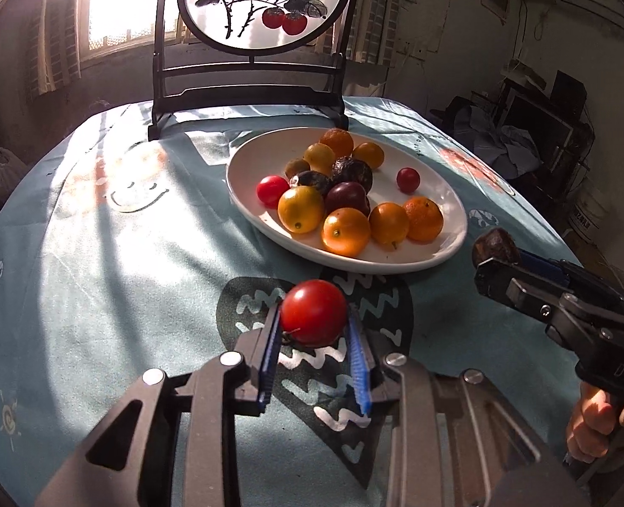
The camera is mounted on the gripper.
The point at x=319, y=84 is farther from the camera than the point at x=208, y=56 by 21.8 centimeters.
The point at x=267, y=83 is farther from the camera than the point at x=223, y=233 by 67.8 centimeters.
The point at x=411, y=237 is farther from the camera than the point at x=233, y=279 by 4.5 centimeters.
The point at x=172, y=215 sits 22.6 centimeters from the camera.
